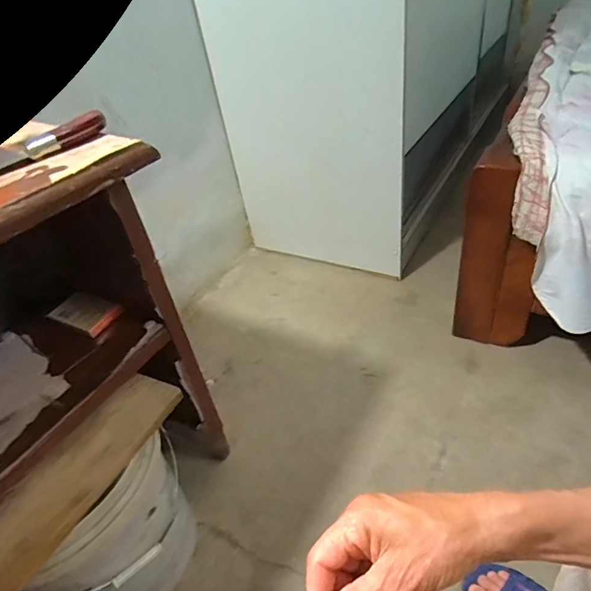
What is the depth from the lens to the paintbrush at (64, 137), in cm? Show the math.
Opposite edges: (26, 153), (105, 117)
Real size across the line of sight ≈ 10.3 cm
Size in the image = √((105 − 26)² + (153 − 117)²) = 87 px
Focal length ≈ 440 px
Depth = focal length × real size / size in the image = 440 × 10.3 / 87 = 52.1 cm
